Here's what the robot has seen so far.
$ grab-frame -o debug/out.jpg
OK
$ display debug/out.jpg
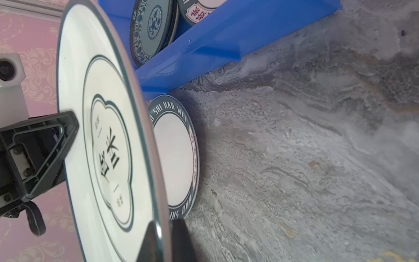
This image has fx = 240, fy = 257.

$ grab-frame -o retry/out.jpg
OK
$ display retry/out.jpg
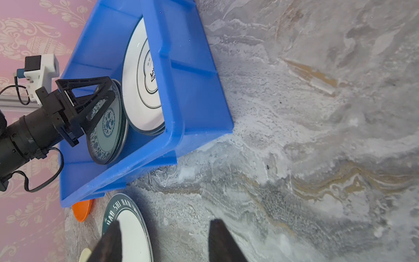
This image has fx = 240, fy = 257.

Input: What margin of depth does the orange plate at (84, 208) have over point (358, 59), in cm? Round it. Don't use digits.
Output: thirty-six centimetres
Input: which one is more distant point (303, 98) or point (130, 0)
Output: point (130, 0)
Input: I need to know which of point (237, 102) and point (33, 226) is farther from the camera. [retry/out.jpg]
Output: point (33, 226)
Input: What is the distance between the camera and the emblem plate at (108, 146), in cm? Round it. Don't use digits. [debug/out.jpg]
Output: fourteen centimetres
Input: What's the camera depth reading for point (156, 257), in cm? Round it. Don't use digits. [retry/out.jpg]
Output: thirty-eight centimetres
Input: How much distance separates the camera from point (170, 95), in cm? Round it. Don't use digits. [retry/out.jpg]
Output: twenty centimetres
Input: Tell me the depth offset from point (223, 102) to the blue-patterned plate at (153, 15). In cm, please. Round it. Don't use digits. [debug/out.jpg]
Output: nine centimetres
